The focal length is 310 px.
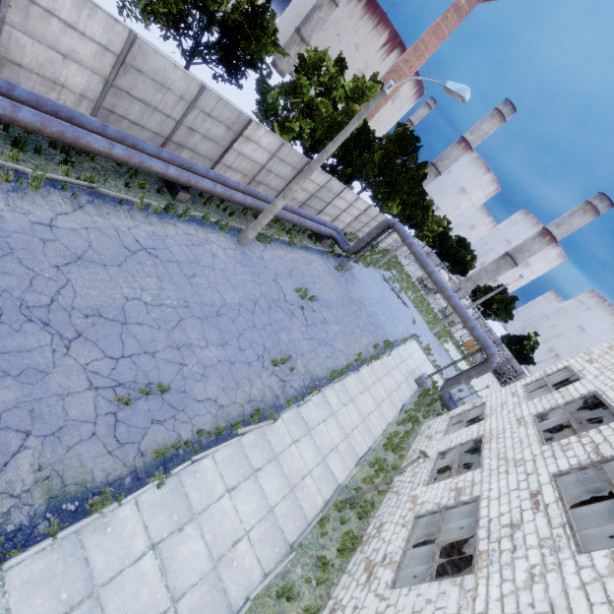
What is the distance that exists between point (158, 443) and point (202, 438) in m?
1.10

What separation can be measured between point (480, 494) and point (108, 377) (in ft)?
33.3

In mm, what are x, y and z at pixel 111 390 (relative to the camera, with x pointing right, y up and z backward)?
(-4409, -1881, -7062)

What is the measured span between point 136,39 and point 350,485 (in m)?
16.7

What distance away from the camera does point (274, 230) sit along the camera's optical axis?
18702mm

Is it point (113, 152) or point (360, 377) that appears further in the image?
point (360, 377)

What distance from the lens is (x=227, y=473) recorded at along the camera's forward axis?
7.95 meters

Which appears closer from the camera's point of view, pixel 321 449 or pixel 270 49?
pixel 321 449

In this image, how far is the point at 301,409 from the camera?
11458 mm

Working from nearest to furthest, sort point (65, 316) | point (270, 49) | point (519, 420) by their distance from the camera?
1. point (65, 316)
2. point (519, 420)
3. point (270, 49)

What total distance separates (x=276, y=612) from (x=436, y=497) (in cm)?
567

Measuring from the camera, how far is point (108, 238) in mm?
9507

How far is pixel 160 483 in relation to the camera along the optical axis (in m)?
6.52

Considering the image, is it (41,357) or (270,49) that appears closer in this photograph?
(41,357)

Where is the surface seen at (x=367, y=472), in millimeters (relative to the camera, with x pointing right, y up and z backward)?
(2352, -6435, -12190)

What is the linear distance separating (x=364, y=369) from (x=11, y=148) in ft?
53.2

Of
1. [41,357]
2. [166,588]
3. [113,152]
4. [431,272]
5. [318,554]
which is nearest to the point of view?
[166,588]

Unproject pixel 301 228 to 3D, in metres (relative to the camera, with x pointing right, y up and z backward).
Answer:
(-0.36, 5.39, -21.77)

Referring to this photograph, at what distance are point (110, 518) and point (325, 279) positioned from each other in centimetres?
1678

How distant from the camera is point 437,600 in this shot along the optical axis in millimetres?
6137

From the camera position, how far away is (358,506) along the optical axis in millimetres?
10760

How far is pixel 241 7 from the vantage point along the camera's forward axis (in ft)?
45.7

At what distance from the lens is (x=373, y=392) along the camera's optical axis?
1650 centimetres
